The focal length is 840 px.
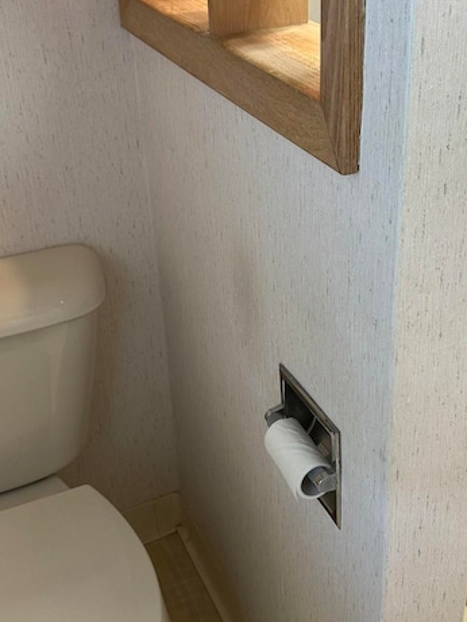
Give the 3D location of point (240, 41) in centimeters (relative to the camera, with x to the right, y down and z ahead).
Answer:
(1, -34, 104)

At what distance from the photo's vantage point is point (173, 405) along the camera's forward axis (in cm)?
184

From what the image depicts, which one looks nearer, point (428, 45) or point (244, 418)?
point (428, 45)

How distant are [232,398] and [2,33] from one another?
71 cm

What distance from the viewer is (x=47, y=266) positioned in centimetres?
149

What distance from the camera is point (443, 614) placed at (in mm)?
1129

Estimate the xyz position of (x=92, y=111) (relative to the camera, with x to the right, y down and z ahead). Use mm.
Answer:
(-249, -352, 1472)

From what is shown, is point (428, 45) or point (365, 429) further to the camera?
point (365, 429)

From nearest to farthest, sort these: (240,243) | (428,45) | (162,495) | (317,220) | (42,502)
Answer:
(428,45), (317,220), (240,243), (42,502), (162,495)

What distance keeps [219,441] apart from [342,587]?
471 mm

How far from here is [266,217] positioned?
1.07 m

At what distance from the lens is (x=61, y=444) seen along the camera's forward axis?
1575 mm

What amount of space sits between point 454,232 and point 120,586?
2.65ft

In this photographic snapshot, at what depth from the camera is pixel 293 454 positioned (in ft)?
3.42

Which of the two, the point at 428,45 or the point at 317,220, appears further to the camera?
the point at 317,220

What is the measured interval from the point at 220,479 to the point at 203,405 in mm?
146

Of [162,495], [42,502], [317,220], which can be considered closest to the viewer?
[317,220]

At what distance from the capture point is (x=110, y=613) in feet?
4.20

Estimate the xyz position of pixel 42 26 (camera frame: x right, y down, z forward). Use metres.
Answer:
(-0.32, -0.47, 1.37)

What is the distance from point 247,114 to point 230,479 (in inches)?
30.2

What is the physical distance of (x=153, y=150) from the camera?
1.50m

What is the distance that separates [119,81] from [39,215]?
28 centimetres

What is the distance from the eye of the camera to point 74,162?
150 cm
